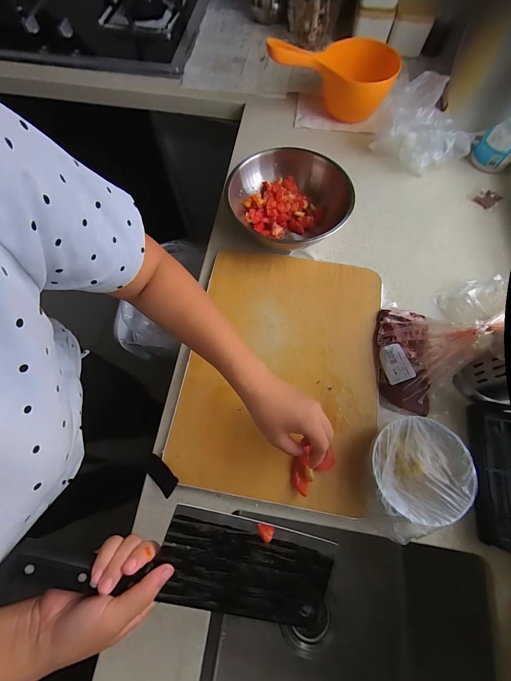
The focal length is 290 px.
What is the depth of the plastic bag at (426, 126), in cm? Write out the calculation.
Edge pixels: (431, 71), (416, 174)
Actual size ≈ 21.6 cm
Apparent size = √((431 - 416)² + (174 - 71)²) = 104 px
Depth = focal length × actual size / apparent size = 290 × 21.6 / 104 = 60.2 cm
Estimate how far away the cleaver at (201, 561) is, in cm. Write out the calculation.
Edge pixels: (8, 557), (329, 580)
Actual size ≈ 30.8 cm
Apparent size = √((329 - 8)² + (580 - 557)²) = 322 px
Depth = focal length × actual size / apparent size = 290 × 30.8 / 322 = 27.7 cm
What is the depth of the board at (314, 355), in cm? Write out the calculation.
Edge pixels: (298, 258), (262, 501)
Actual size ≈ 38.8 cm
Apparent size = √((298 - 262)² + (501 - 258)²) = 246 px
Depth = focal length × actual size / apparent size = 290 × 38.8 / 246 = 45.7 cm
